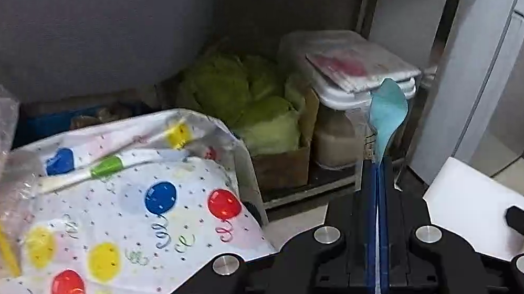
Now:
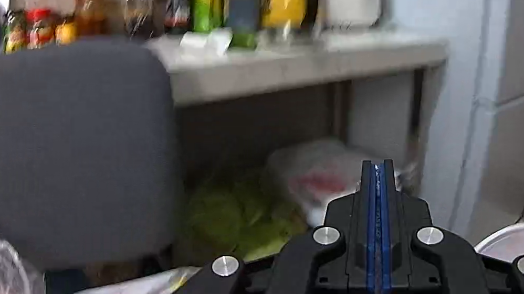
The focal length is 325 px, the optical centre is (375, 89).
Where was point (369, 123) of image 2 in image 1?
[395, 19]
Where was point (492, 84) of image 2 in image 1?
out of view
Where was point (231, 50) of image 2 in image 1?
out of view
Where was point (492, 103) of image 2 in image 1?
out of view
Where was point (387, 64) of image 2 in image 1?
out of view
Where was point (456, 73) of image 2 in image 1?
out of view
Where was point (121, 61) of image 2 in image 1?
out of view
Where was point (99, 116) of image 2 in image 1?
out of view
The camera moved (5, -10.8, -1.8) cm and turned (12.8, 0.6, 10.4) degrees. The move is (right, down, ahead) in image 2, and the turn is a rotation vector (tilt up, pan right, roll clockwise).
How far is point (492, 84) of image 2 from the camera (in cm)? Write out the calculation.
Match in image 1: out of view, so can't triangulate
Estimated depth ≈ 69.5 cm
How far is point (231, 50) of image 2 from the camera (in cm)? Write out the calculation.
Match in image 1: out of view, so can't triangulate
Estimated depth ≈ 47.6 cm
